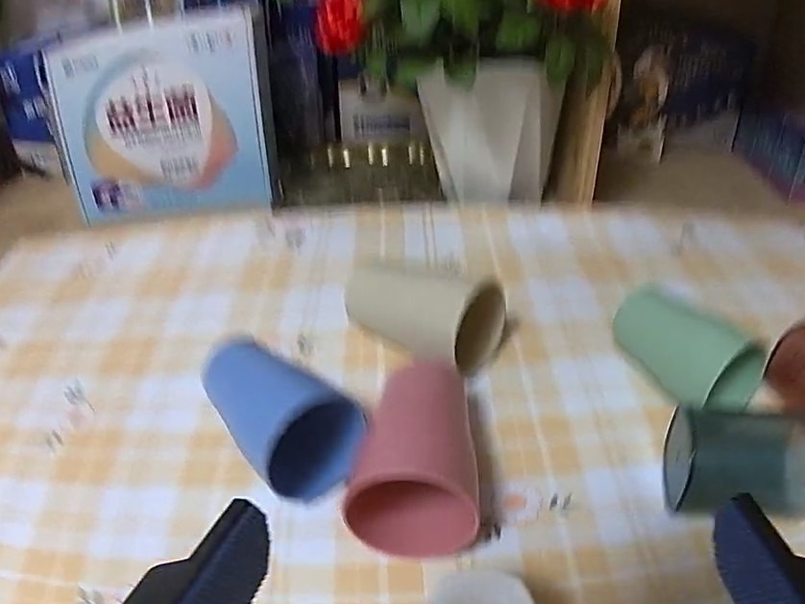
- the pink cup at pixel (425, 418) breadth (inches): 2.4
- the pink cup at pixel (425, 418) span (inches): 4.4
- the green cup at pixel (702, 362) grip opening (inches): 2.4
- the beige cup at pixel (435, 314) z distance from camera (inches): 15.2
- farther from viewpoint the pink cup at pixel (425, 418) vs the blue cup at pixel (318, 427): blue cup
